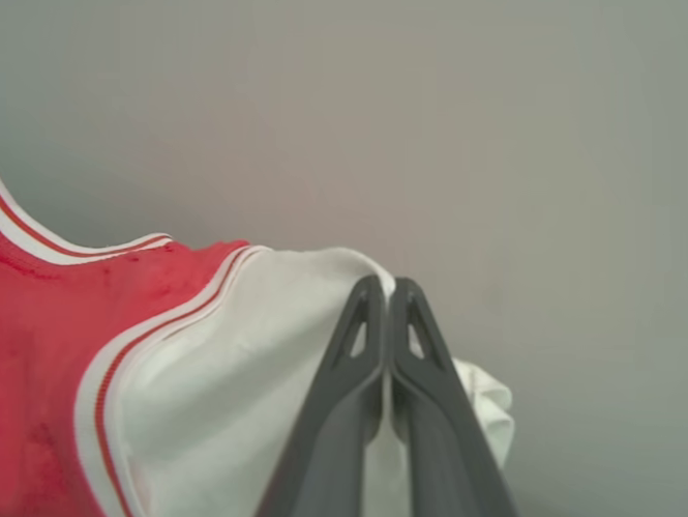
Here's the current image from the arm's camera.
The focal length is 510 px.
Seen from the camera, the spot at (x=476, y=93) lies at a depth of 33 centimetres.
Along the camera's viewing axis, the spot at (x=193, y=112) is 40 centimetres out.
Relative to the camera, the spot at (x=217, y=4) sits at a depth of 35 centimetres.
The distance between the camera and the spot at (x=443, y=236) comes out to 39 centimetres.
